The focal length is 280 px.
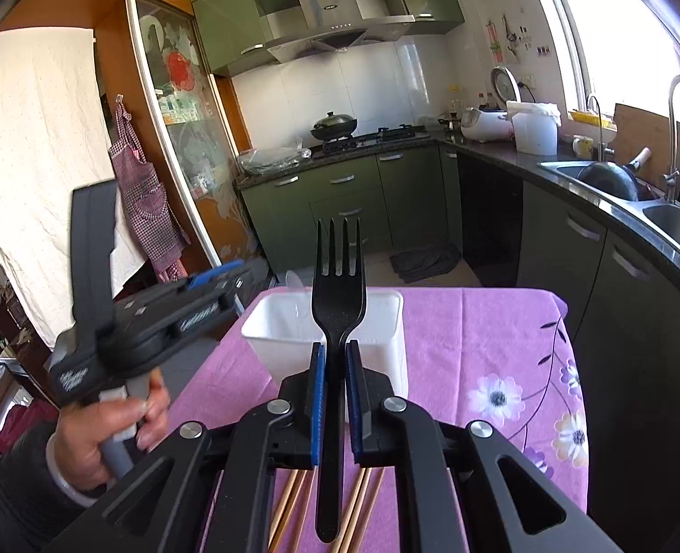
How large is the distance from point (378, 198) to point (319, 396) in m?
1.711

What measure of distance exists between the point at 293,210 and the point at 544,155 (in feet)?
4.709

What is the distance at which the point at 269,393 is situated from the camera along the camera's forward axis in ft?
1.198

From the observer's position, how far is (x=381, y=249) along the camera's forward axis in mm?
1899

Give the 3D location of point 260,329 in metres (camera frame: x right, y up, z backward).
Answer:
(-0.079, -0.053, -0.268)

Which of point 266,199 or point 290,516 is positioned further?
point 266,199

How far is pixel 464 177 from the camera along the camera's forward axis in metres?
1.266

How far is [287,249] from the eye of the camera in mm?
1893

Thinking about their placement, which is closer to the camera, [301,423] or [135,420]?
[301,423]

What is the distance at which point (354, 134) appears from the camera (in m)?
1.947

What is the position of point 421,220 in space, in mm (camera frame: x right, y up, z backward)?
(540, 372, -1777)

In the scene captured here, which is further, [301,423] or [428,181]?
[428,181]

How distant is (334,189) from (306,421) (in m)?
1.688

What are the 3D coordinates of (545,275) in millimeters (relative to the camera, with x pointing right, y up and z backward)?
(679, 9, -747)

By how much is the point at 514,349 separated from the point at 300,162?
163.5cm

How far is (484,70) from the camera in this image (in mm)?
1269

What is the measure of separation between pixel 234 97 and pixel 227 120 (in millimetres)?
325

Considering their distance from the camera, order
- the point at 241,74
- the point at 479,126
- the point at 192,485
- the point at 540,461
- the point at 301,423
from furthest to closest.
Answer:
1. the point at 241,74
2. the point at 479,126
3. the point at 540,461
4. the point at 301,423
5. the point at 192,485

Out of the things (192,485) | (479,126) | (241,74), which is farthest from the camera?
(241,74)

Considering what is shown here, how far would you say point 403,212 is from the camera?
5.739 ft

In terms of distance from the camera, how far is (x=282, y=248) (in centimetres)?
188.8

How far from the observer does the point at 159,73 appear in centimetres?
88.0

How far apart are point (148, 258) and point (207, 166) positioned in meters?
0.594
